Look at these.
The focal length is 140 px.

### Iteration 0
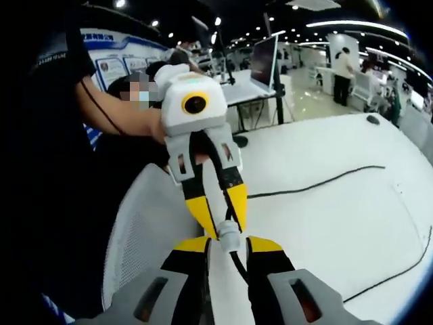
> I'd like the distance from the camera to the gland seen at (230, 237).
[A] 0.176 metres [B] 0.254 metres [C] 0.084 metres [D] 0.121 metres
D
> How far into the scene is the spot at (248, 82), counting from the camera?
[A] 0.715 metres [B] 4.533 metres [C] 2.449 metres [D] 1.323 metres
A

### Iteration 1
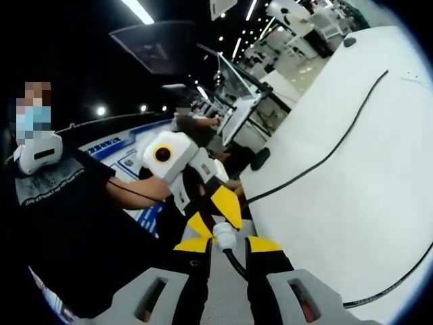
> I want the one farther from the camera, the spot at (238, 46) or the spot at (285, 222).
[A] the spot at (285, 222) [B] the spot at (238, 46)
B

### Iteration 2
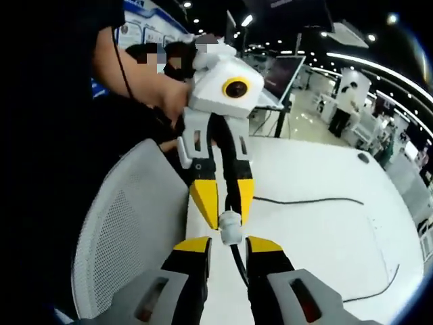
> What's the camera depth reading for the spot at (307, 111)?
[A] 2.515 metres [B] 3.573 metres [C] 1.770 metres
B
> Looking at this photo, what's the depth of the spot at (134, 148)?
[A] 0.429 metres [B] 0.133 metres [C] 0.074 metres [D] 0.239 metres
D
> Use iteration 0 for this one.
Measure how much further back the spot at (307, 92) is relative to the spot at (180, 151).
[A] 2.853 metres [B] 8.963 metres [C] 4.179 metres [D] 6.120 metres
A

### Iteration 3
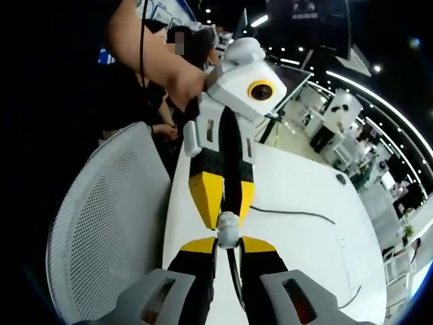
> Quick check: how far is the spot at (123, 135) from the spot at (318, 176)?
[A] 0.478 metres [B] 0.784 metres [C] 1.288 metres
B
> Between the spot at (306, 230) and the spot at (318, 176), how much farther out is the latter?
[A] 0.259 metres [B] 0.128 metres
A
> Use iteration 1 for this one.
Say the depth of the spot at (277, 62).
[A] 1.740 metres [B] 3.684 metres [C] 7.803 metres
B
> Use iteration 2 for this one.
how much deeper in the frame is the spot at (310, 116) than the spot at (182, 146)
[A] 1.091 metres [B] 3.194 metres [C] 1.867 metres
B
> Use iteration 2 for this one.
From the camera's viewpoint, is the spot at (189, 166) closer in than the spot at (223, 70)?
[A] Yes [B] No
B
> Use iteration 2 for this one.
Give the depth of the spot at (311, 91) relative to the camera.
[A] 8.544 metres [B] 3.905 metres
B
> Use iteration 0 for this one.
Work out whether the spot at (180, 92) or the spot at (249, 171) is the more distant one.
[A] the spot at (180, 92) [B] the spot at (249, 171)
B
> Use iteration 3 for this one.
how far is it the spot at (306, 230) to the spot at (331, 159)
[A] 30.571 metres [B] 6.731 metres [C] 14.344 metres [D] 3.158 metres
D
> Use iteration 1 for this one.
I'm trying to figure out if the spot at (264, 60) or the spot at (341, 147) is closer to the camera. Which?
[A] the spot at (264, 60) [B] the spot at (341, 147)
B
